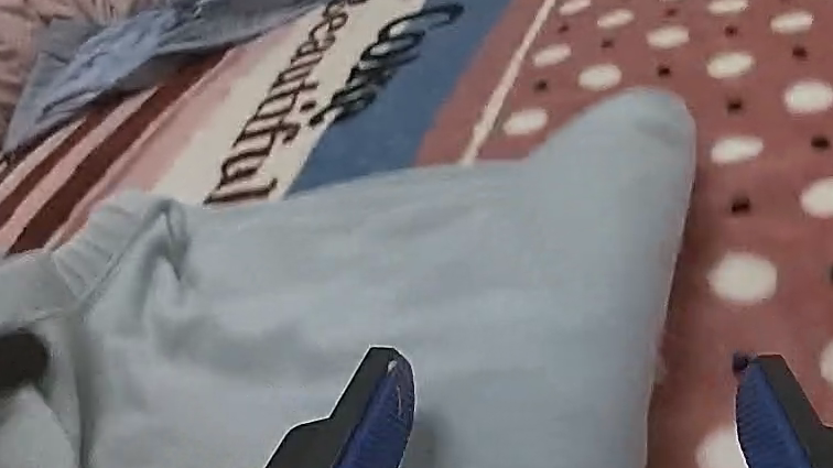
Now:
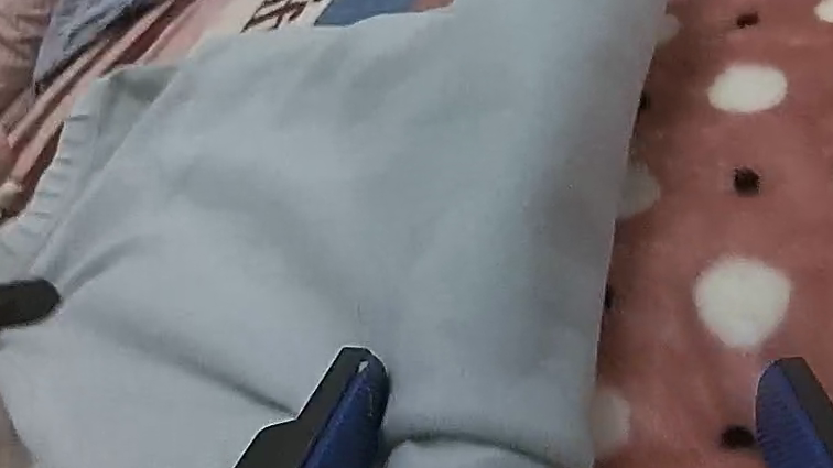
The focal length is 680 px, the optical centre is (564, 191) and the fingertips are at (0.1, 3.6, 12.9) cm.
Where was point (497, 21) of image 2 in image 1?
[527, 208]
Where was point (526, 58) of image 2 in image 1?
[562, 251]
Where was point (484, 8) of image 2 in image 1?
[513, 193]
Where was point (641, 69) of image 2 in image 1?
[668, 274]
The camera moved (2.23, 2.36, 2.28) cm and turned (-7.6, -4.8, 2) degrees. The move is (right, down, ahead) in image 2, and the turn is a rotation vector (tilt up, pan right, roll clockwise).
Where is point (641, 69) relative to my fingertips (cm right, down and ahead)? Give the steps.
Same point in image 1: (668, 274)
Lens distortion: small
Without the rotation = (668, 274) rotated by (7.6, 4.8, -2) degrees = (728, 179)
Parallax in y = 179 - 69 = 110 px
Pixels from centre = 179 - 191 = -12 px
Depth = (focal length * move down - pixels from centre * move ahead) / parallax = (680 * 2.36 - (-12) * 2.28) / 110 = (1604.8 - (-27.36)) / 110 = 1632.16 / 110 = 14.8 cm
Right of the camera = (x - centre x) * depth / focal length = (641 - 564) * 14.8 / 680 = 1.7 cm
Down from the camera = (y - centre y) * depth / focal length = (69 - 191) * 14.8 / 680 = -2.7 cm
From the fingertips = (right, down, depth) - fingertips = (1.7, -2.7, 14.8) - (0.1, 3.6, 12.9) = (1.6, -6.3, 1.9) cm
Would closing now pinch that exact spot? no
